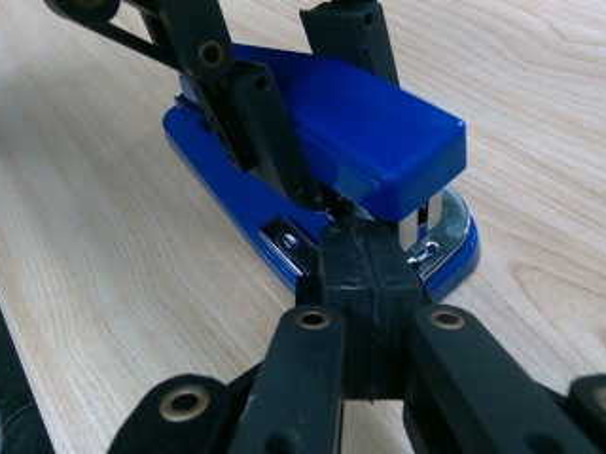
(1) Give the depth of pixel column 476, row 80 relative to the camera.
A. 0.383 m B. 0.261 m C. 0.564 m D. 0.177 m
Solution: D
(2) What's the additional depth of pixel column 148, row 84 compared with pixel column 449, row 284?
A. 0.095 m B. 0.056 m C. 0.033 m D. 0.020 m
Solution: A
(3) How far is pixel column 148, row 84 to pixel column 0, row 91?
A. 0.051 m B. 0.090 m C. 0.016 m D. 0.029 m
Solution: B
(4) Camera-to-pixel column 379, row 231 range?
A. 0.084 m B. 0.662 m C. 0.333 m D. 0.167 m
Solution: A
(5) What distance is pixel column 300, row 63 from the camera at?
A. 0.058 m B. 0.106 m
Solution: B
